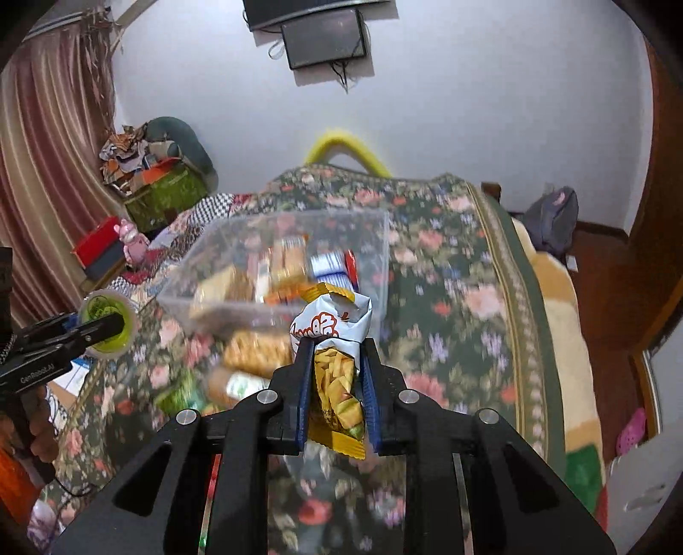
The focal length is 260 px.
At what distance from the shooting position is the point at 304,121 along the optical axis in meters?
1.252

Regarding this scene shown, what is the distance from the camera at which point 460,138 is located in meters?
1.120

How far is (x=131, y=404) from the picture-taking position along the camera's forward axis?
23.5cm

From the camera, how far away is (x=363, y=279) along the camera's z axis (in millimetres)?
336

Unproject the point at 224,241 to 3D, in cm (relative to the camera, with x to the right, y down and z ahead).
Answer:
(-16.7, -6.3, 37.7)

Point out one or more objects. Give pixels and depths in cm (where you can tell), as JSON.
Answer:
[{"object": "bin", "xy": [380, 239]}, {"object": "cup", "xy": [115, 343], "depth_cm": 15.9}]

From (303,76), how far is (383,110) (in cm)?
46.0

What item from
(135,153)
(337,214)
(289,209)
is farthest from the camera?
(135,153)

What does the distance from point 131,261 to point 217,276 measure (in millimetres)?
946

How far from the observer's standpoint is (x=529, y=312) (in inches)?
9.75

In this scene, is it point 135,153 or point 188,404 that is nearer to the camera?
point 188,404

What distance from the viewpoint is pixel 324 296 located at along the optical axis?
127mm

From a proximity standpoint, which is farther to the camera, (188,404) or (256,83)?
(256,83)

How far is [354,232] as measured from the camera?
0.335m

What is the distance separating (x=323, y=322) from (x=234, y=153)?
170.1 centimetres

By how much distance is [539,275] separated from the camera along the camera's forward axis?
28.8 cm

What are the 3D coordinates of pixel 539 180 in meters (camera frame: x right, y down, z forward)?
(1.203, -0.601, 1.104)

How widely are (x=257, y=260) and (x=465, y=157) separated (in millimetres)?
1331
